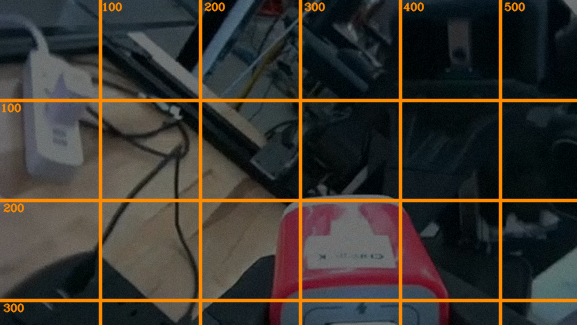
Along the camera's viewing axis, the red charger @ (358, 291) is 75mm out.
